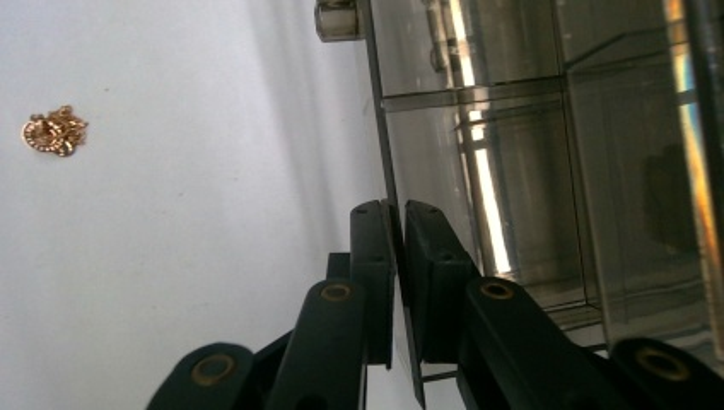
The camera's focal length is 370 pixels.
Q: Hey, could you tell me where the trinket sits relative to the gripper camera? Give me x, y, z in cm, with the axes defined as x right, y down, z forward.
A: (-12.1, -2.8, 14.5)
